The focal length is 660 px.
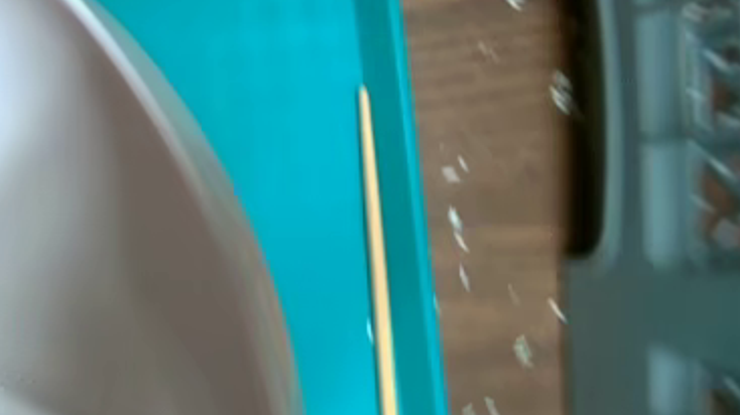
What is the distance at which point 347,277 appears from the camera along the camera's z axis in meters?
0.293

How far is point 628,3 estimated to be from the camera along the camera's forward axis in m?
0.292

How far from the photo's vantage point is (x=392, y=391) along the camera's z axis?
11.71 inches

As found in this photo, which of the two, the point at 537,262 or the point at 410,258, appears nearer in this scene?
the point at 410,258

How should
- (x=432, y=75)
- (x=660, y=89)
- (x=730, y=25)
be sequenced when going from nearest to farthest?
(x=730, y=25) → (x=660, y=89) → (x=432, y=75)

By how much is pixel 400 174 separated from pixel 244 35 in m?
0.090

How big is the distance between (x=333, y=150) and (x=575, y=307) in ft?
0.460

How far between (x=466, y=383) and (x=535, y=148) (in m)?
0.117

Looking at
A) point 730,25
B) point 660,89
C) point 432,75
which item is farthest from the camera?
point 432,75

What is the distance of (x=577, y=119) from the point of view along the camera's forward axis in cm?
33.3

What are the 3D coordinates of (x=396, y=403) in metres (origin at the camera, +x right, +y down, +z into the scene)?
(0.011, 0.090, 0.298)

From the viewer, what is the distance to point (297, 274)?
0.939 feet

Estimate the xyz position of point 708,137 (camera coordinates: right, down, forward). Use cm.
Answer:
(12.6, -2.6, 26.0)

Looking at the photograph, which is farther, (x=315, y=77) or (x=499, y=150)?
(x=499, y=150)

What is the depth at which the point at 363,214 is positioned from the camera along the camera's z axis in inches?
11.69

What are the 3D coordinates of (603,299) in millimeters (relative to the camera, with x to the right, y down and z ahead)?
(105, 42, 309)

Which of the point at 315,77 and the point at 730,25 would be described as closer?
the point at 730,25

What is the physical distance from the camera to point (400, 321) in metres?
0.298

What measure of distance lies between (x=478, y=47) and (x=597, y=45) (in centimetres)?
5.2

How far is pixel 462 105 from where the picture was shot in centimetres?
31.5

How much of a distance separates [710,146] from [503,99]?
94mm

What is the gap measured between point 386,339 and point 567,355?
9.5 cm

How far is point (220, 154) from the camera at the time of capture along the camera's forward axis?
0.909 ft
